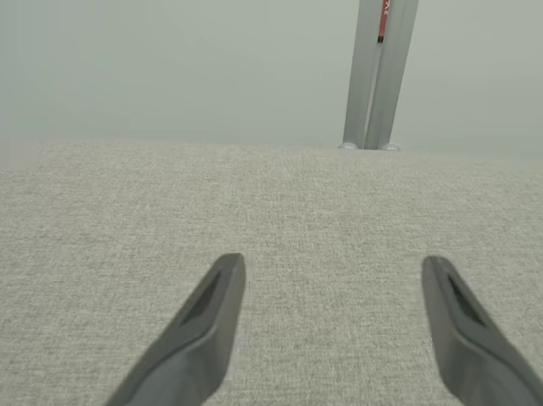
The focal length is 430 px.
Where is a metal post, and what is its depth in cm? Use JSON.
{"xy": [381, 49], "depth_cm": 59.8}
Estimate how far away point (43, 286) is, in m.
0.184
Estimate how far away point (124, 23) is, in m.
0.533
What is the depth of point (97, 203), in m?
0.241
